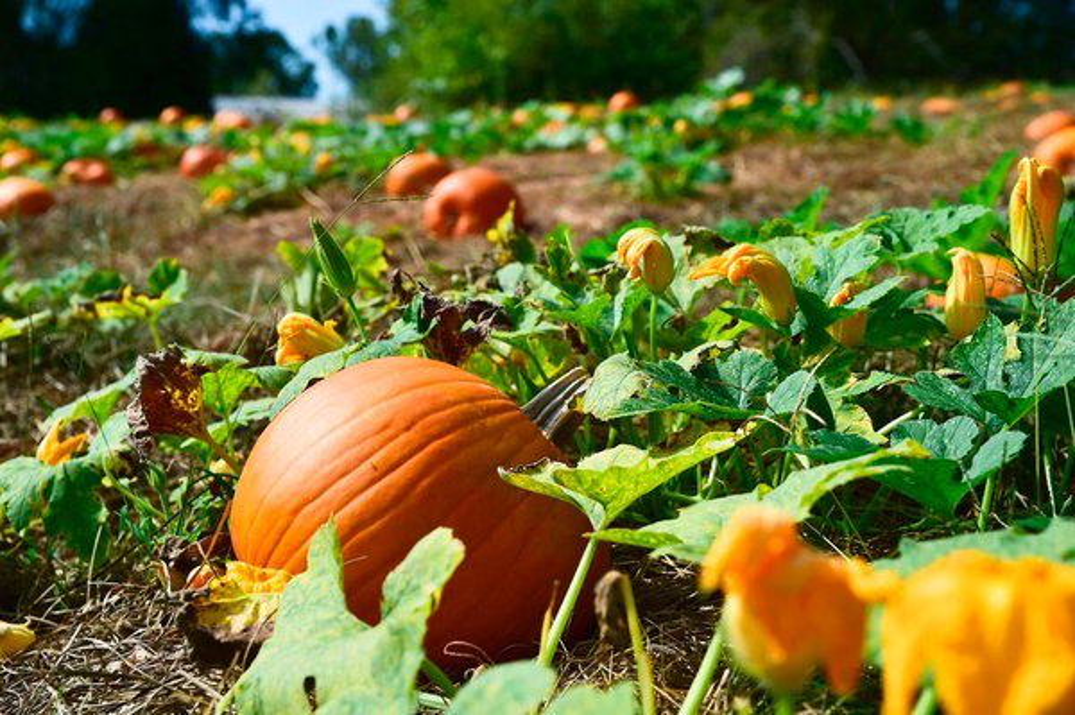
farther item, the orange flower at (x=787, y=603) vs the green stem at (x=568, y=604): green stem
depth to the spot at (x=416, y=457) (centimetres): 123.9
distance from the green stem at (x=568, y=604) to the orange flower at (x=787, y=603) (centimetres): 34.7
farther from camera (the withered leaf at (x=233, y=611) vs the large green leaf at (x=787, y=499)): withered leaf
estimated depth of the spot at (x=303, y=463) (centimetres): 126.1
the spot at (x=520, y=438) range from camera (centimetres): 128.9
